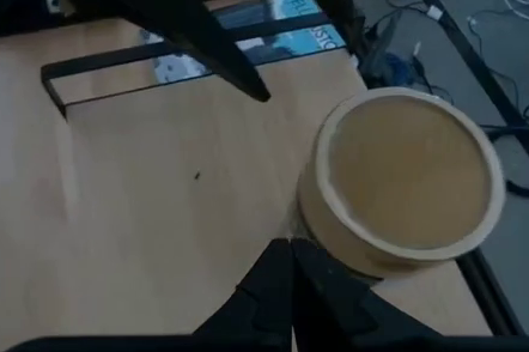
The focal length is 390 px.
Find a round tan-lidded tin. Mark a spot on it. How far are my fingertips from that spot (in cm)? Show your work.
Where the fingertips would meet: at (291, 253), depth ≈ 10.9 cm
Round tan-lidded tin: at (402, 186), depth ≈ 12.1 cm
Ahead = object depth - fingertip depth = 12.1 - 10.9 = 1.2 cm
Right of the fingertips ≈ 3.6 cm
Down from the fingertips ≈ -1.9 cm
Distance = sqrt(ahead^2 + right^2 + down^2) = sqrt(1.2^2 + 3.6^2 + (-1.9)^2) = 4.2 cm
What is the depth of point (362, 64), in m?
0.441
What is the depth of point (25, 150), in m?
0.395
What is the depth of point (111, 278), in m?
0.349
